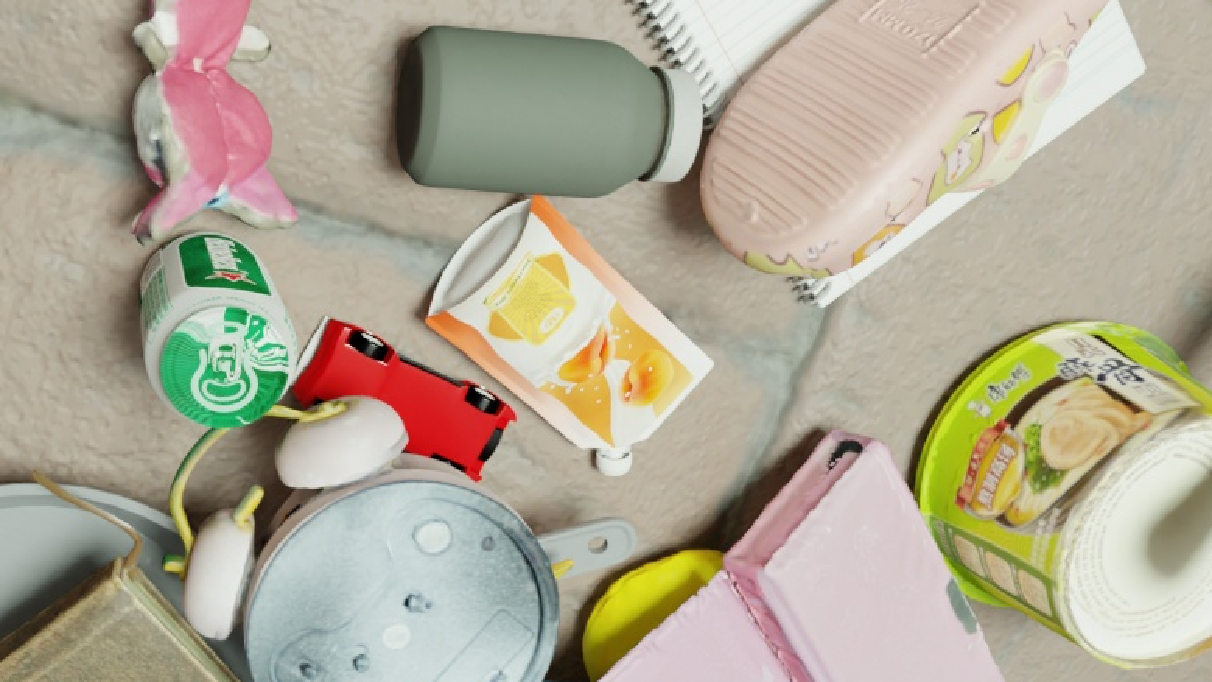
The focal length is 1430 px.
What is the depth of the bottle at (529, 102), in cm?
54.3
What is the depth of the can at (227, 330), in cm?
52.3
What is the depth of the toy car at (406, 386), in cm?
59.0
